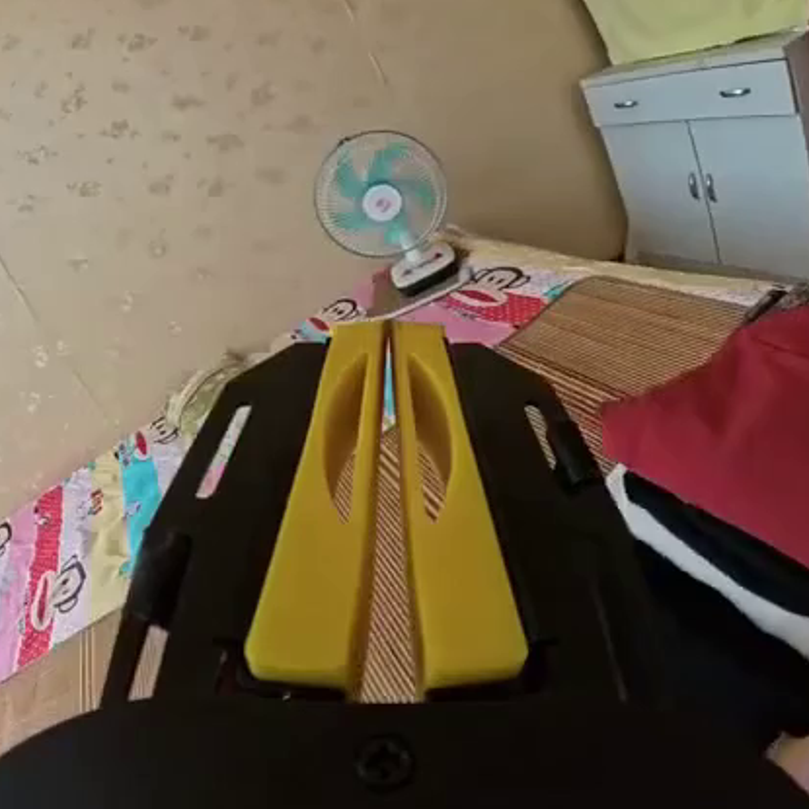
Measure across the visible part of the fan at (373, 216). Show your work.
Real size ≈ 30.1 cm
Edges: (323, 227), (446, 202)
Size in pixels = sqrt((446 - 323)^2 + (227 - 202)^2) = 126 px
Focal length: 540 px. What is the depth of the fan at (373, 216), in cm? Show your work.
Depth = focal length * real size / size in pixels = 540 * 30.1 / 126 = 129.0 cm
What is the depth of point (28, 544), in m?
1.147
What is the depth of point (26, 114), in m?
1.132
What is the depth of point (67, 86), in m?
1.157
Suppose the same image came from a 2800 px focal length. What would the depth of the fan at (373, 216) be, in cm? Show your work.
Depth = focal length * real size / size in pixels = 2800 * 30.1 / 126 = 668.9 cm
